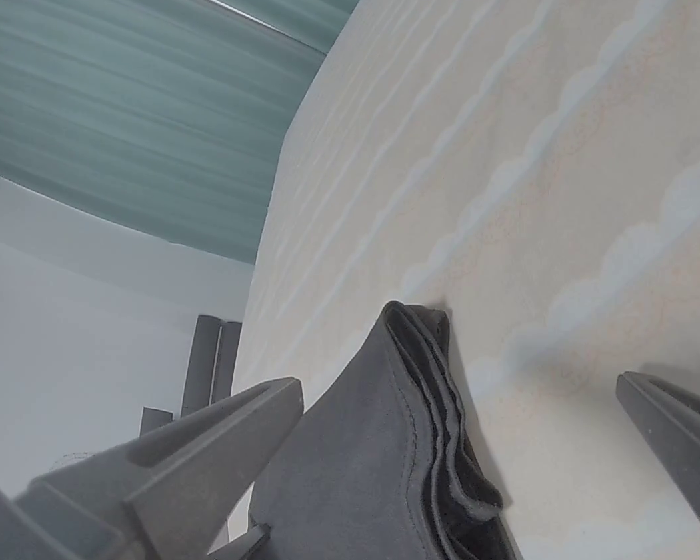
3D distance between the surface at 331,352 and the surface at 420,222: 150 millimetres.
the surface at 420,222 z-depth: 220 millimetres.
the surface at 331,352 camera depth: 313 millimetres.
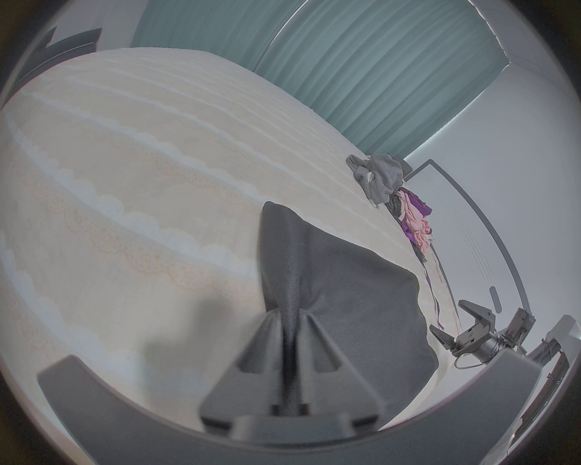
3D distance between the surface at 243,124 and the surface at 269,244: 210 millimetres.
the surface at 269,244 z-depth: 118 millimetres.
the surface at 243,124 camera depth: 212 millimetres.
